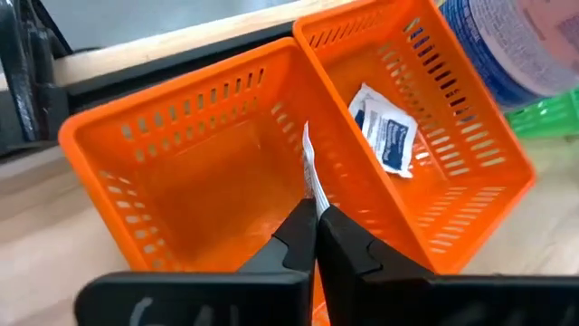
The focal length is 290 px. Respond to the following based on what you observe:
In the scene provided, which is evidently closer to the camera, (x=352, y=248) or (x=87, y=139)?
(x=352, y=248)

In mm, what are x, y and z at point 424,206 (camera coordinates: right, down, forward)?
(95, 28, 208)

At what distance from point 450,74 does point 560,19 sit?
6.0 centimetres

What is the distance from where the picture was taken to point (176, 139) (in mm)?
150

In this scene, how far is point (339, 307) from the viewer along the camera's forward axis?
0.074 metres

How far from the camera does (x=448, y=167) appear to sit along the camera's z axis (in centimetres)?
22.3

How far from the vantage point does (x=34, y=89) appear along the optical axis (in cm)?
11.6

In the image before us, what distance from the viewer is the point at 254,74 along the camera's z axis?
0.140 m

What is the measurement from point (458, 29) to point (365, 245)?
186 mm

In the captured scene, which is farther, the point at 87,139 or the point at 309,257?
the point at 87,139

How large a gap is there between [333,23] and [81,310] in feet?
0.526

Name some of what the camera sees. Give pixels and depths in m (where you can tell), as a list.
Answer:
- orange bin [163, 136]: 0.139 m
- white packet [310, 167]

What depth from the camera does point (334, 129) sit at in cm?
15.1

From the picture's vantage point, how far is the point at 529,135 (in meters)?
0.271

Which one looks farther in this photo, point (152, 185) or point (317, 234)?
point (152, 185)

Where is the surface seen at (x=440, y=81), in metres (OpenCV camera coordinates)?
(0.107, -0.061, 0.209)

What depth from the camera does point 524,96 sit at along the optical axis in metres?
0.194

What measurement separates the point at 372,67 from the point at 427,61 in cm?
3.9
